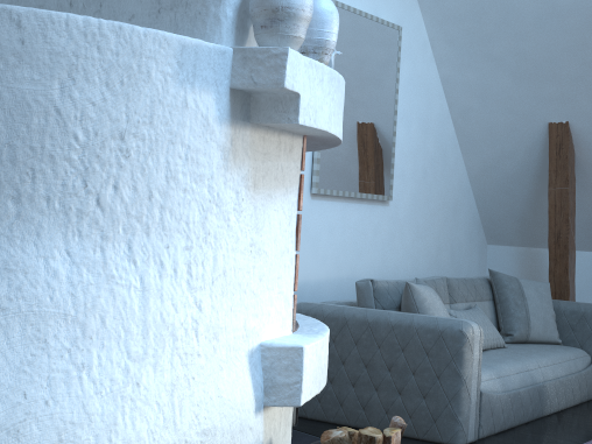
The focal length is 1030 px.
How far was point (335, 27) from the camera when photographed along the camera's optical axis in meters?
3.48

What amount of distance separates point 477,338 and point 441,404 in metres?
0.38

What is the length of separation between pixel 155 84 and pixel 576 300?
5.74 metres

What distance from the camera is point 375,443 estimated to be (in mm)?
3384

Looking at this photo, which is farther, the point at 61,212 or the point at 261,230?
the point at 261,230

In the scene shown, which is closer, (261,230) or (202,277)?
(202,277)

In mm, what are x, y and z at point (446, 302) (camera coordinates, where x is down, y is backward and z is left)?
(490, -6309, -921)

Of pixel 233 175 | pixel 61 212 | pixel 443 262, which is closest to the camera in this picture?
pixel 61 212

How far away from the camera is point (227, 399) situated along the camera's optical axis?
320 centimetres

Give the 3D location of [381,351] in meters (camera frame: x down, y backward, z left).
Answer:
(0.66, -5.30, -0.44)

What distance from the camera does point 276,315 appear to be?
3577mm

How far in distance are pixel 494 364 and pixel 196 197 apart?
308 centimetres

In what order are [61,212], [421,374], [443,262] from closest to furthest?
1. [61,212]
2. [421,374]
3. [443,262]

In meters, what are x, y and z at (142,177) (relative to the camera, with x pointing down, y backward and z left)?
(-0.13, -2.97, 0.44)

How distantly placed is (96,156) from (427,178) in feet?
15.9

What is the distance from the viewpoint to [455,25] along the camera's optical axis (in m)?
7.20

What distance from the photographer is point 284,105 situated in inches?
129

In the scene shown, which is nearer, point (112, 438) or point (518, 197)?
point (112, 438)

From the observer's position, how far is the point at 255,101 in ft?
10.9

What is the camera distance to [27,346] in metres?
2.65

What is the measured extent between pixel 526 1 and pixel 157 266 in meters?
4.56

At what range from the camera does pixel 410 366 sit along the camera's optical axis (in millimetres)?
5207

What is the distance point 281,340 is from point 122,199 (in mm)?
869
